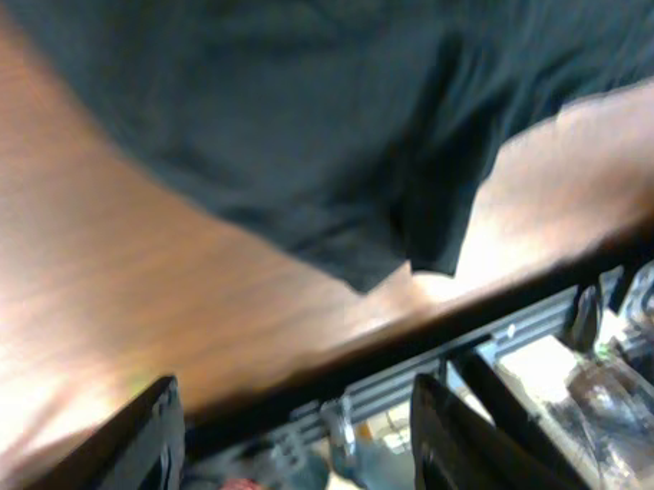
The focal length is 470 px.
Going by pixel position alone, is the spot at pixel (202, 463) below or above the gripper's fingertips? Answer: Below.
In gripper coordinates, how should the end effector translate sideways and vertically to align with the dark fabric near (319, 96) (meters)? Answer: Right 0.010 m, up 0.033 m.
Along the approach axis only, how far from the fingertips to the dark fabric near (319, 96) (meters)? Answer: Roughly 0.156 m.
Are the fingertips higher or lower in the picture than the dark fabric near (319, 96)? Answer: Lower.
